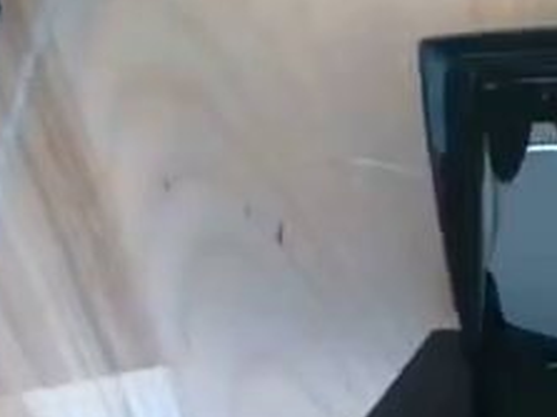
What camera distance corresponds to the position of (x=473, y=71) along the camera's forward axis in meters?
0.091

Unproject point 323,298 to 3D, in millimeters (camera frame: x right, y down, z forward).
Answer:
(7, 14, 122)

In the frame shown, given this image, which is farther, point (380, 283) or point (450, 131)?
point (380, 283)

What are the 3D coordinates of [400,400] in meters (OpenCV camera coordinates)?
(0.012, 0.019, 0.079)

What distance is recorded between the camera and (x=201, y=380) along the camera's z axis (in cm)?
12.9

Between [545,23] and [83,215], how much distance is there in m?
0.068

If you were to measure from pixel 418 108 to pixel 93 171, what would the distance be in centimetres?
4.5

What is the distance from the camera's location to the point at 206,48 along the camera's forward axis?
108 millimetres

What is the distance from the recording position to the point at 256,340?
0.413 feet

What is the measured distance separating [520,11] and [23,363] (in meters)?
0.089

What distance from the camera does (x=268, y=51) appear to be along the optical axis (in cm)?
10.7

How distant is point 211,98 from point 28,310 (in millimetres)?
43

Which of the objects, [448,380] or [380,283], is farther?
[380,283]

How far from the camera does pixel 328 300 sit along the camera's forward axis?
122mm

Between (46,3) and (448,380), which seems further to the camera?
(46,3)

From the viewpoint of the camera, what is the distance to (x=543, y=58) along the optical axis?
0.089 meters

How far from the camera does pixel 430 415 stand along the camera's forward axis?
0.075 m

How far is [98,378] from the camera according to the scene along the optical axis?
0.130 m

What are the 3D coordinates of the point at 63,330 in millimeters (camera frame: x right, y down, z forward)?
(-32, 19, 127)

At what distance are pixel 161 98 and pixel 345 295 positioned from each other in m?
0.039
